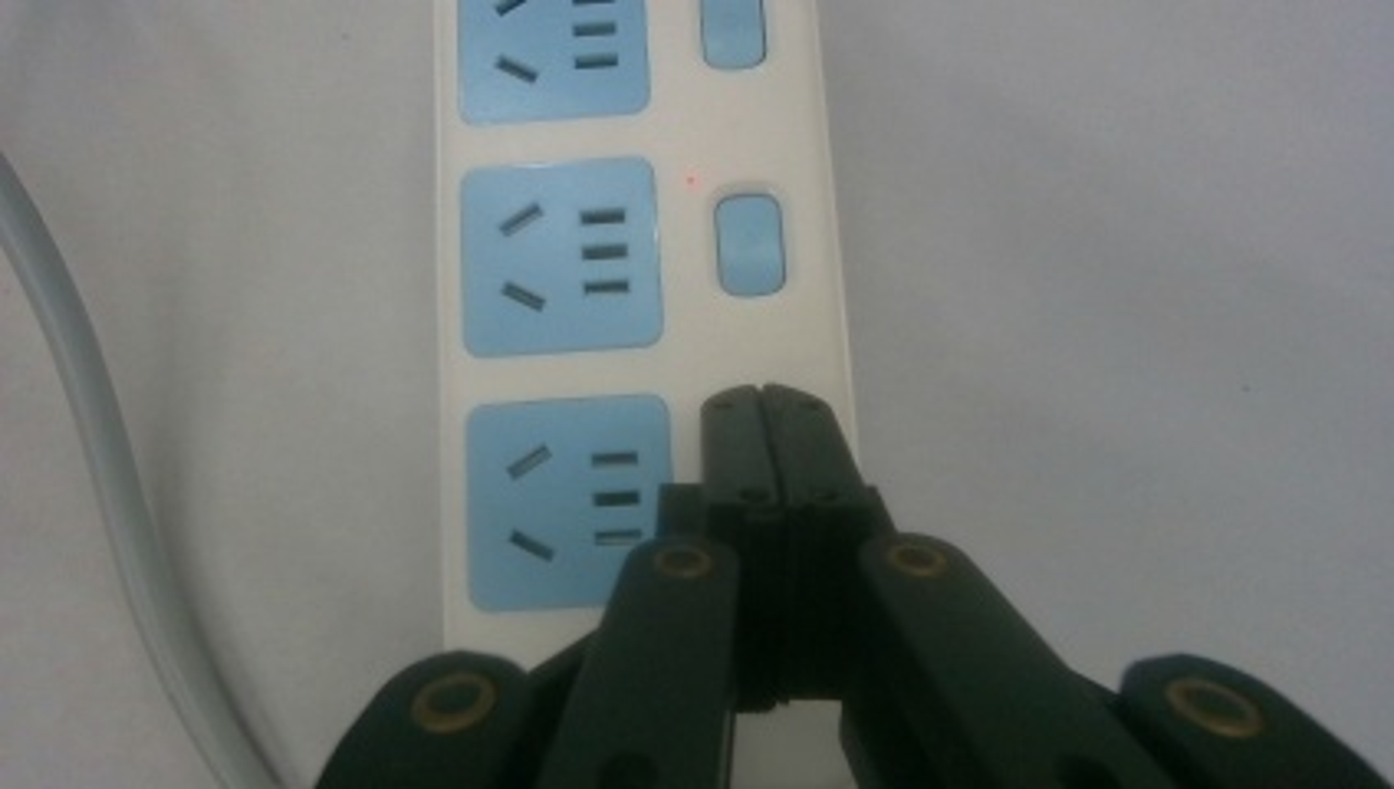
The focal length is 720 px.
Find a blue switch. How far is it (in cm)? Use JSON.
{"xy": [747, 212], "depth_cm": 12.3}
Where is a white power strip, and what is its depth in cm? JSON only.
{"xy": [642, 267], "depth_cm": 12.2}
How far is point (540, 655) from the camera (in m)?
0.114
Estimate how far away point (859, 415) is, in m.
0.146
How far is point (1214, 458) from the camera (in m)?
0.144
